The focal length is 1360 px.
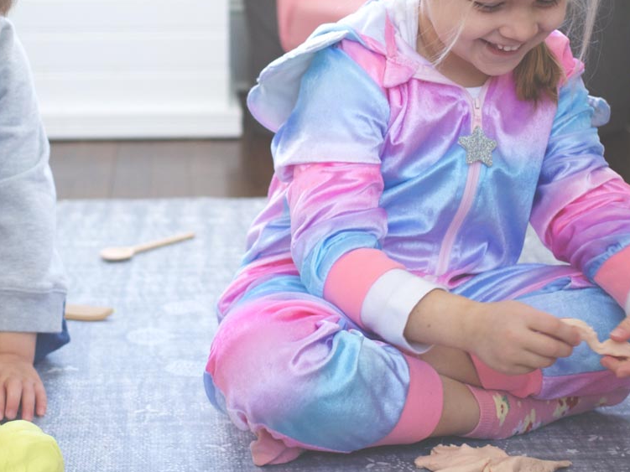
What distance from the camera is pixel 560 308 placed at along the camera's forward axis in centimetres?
112

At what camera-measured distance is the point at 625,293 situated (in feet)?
3.60

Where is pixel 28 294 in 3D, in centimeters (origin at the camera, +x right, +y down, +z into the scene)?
(-26, 5, 120)

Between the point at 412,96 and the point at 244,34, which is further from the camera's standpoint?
the point at 244,34

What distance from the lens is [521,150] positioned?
1134mm

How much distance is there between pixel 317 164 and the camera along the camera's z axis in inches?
42.4

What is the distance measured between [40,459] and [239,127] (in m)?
1.33

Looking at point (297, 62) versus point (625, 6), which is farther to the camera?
point (625, 6)

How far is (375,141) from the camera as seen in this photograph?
109 cm

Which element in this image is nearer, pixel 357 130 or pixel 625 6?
pixel 357 130

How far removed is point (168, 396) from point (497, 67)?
41 centimetres

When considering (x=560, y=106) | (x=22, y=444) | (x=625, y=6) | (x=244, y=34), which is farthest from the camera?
(x=244, y=34)

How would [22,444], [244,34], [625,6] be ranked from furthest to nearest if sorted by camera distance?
1. [244,34]
2. [625,6]
3. [22,444]

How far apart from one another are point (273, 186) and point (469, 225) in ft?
0.60

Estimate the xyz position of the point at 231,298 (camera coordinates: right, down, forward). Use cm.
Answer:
(-7, 5, 116)

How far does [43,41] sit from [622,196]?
4.30 feet

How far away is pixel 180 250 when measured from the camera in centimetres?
161

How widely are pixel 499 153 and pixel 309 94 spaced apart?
17cm

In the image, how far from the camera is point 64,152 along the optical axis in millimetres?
2149

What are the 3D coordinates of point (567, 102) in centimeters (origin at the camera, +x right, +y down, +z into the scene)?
(21, -11, 116)

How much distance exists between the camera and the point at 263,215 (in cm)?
118

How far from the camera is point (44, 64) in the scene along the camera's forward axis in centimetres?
223

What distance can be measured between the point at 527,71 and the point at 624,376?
264mm
